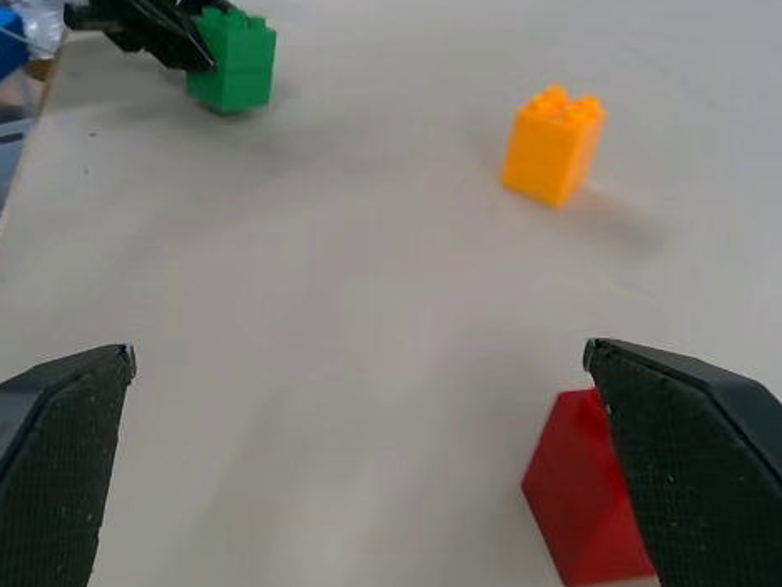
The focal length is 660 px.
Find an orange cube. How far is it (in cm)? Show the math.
Pixel: (555, 129)
Edges: (536, 198), (566, 96)
Span in the image = √((566 − 536)² + (198 − 96)²) = 106 px
Physical span ≈ 4.5 cm
Depth = focal length × physical span / span in the image = 660 × 4.5 / 106 = 28.0 cm
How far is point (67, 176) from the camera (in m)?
0.296
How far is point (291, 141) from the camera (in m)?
0.331
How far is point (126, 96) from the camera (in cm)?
35.7
